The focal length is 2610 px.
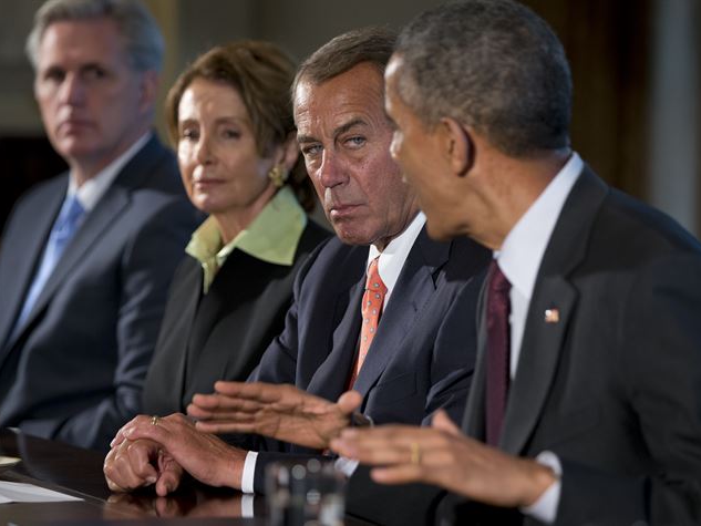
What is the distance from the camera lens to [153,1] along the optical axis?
12.7 meters

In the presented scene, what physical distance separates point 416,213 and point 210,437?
0.71 metres

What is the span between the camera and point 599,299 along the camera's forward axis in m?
3.70

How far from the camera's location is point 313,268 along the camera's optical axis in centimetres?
592

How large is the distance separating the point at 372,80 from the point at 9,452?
1153 millimetres

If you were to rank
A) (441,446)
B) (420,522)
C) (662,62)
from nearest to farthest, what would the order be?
(441,446) < (420,522) < (662,62)

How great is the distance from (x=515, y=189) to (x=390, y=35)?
1669 millimetres

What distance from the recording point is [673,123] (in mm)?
11039

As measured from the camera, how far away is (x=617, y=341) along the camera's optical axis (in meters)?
3.64

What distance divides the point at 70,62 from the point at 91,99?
0.15 metres

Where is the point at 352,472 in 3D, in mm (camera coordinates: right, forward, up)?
(4, 4449, -357)

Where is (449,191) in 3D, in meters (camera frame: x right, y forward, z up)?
(0.15, 3.93, 0.11)

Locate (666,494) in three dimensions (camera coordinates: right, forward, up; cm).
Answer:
(42, 347, -31)

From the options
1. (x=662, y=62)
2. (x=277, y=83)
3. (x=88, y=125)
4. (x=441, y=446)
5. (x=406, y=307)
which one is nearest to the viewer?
(x=441, y=446)

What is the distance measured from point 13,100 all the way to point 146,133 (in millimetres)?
6587

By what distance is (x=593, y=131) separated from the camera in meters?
11.1

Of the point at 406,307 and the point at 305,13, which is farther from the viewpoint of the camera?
the point at 305,13

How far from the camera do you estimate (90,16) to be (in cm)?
906

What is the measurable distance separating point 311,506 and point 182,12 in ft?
32.3

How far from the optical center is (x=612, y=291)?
145 inches

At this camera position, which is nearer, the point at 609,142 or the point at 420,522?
the point at 420,522

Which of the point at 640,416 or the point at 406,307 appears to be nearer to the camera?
the point at 640,416

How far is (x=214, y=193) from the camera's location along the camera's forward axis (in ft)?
22.9
